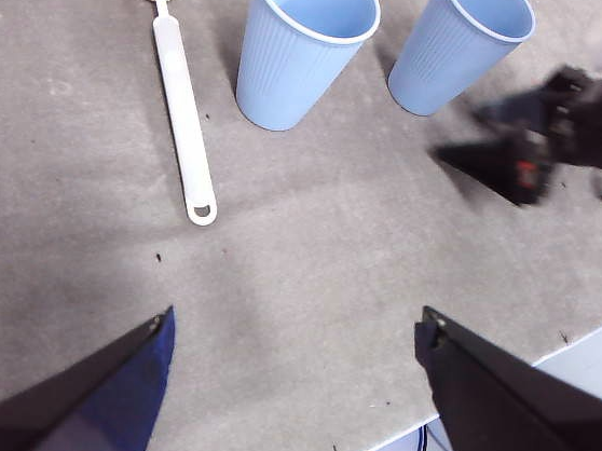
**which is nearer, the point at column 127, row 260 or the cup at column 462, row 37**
The point at column 127, row 260

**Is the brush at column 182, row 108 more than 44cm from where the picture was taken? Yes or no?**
No

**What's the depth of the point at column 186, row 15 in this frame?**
Around 40.1cm

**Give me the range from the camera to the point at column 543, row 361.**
Around 37.5cm

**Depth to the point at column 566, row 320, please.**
Around 40.1cm

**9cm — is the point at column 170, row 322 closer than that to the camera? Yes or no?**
No

